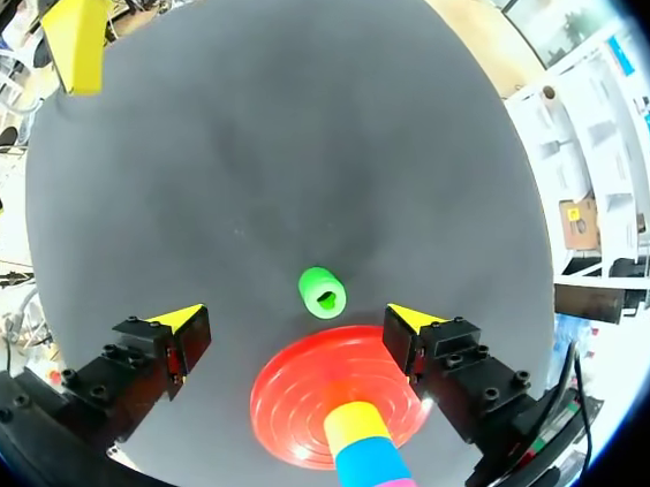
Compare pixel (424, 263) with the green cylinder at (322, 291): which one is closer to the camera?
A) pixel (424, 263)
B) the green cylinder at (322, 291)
B

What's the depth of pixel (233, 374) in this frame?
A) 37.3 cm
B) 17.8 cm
B

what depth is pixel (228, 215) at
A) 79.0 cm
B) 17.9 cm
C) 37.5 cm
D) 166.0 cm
B

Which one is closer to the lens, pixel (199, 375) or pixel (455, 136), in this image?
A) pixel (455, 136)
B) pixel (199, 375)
B

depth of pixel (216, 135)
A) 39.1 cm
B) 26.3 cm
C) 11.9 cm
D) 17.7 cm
D

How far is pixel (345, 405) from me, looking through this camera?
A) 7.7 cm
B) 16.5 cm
B

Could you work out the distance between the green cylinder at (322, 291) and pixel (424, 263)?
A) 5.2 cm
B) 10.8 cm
B

